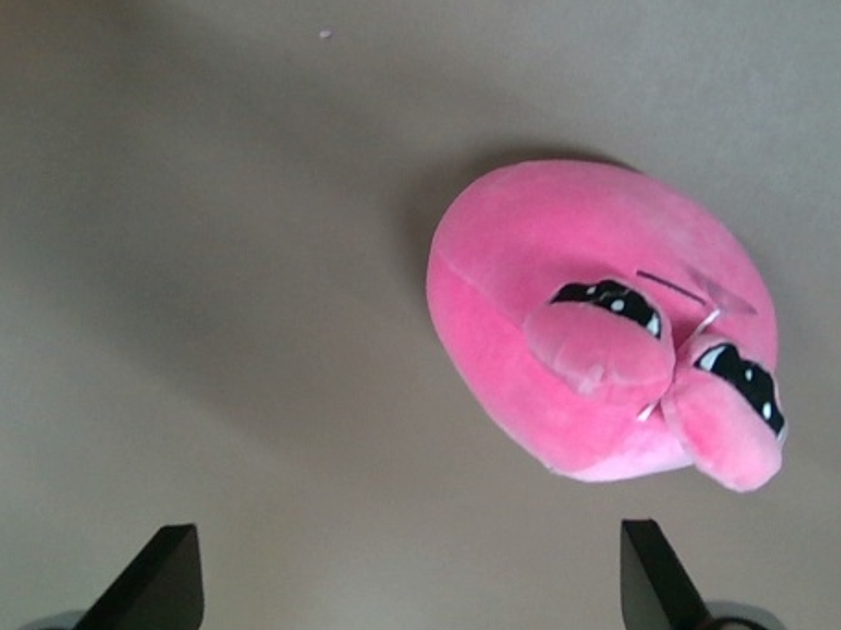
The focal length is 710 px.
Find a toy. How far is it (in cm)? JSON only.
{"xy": [604, 314], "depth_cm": 25.9}
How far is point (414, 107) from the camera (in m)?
0.42
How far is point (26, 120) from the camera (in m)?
0.46
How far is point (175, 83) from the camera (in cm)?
43.7
